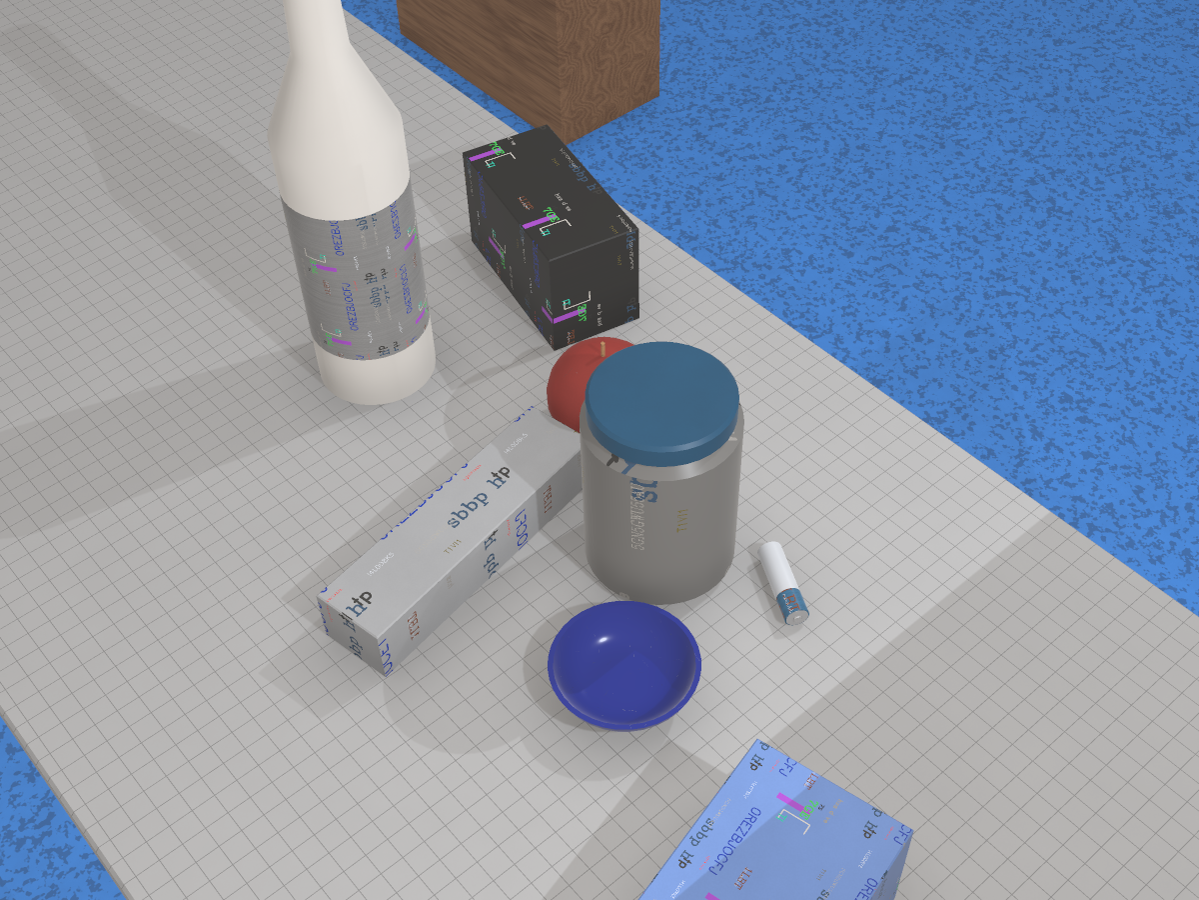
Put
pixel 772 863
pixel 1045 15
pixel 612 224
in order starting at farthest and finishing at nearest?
1. pixel 1045 15
2. pixel 612 224
3. pixel 772 863

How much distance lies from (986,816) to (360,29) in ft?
2.725

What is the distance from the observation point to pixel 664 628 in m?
0.813

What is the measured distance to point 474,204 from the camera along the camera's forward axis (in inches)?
40.20

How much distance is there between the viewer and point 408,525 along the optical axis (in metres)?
0.837

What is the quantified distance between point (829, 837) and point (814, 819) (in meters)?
0.011

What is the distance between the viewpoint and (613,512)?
789 millimetres

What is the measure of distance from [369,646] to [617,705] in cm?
13.7

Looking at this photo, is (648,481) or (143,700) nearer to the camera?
(648,481)

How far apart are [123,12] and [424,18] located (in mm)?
1531

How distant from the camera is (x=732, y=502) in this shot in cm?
80.5

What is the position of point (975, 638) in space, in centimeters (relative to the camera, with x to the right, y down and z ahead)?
(20.8, 10.4, 82.3)

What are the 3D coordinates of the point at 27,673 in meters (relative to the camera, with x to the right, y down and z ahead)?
(-0.315, 0.123, 0.820)

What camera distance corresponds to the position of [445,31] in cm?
270.6

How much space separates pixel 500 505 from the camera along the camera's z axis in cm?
84.5

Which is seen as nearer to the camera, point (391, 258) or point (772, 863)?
point (772, 863)

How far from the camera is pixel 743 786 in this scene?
68.7cm
